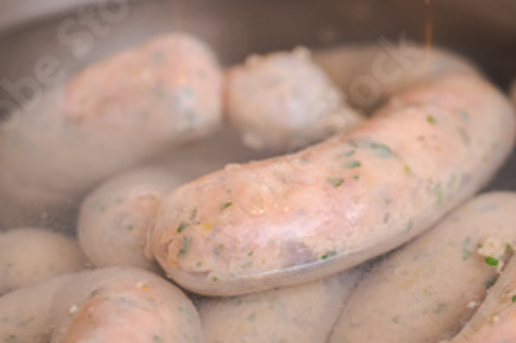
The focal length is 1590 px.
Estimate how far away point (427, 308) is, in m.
0.433
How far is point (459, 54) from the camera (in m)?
0.537
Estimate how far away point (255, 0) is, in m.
0.556
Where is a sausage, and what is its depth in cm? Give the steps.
Pixel: (338, 191)
Opposite edges: (163, 266), (513, 115)
Span in the image = sqrt((513 - 163)^2 + (266 - 115)^2) = 381 px
True span: about 10.5 cm
Depth = focal length * true span / span in the image = 1590 * 10.5 / 381 = 43.8 cm
